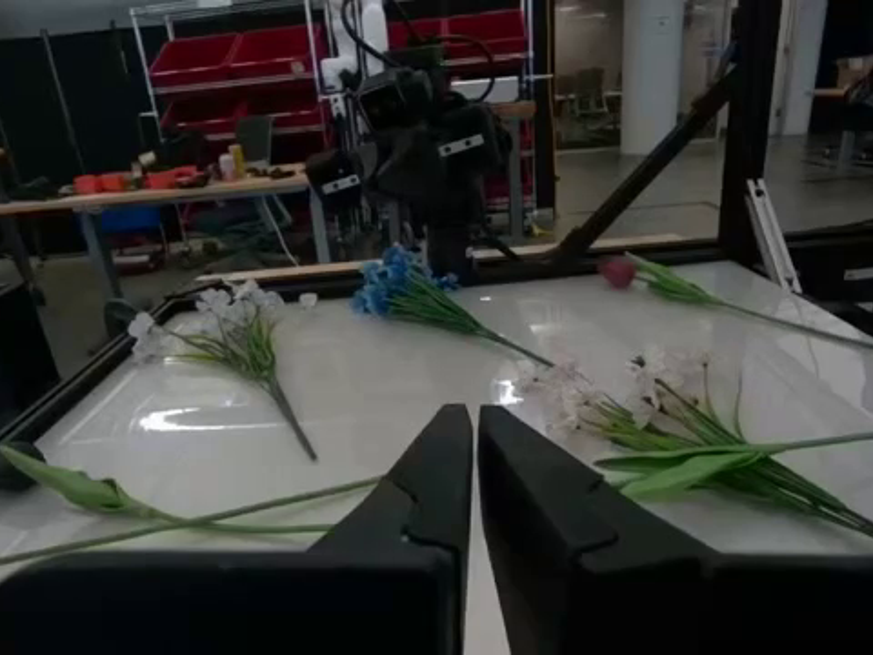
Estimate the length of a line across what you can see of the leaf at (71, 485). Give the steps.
Actual size: about 9.5 cm
Edges: (16, 468), (147, 509)
Size in the image = sqrt((147 - 16)^2 + (509 - 468)^2) = 137 px
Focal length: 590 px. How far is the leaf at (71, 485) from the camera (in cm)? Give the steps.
Distance from the camera = focal length * actual size / size in the image = 590 * 9.5 / 137 = 40.9 cm
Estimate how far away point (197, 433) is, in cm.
48.5
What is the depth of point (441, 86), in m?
0.603
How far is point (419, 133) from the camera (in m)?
0.550
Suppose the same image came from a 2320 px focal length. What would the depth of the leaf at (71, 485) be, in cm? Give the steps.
Distance from the camera = focal length * actual size / size in the image = 2320 * 9.5 / 137 = 160.9 cm
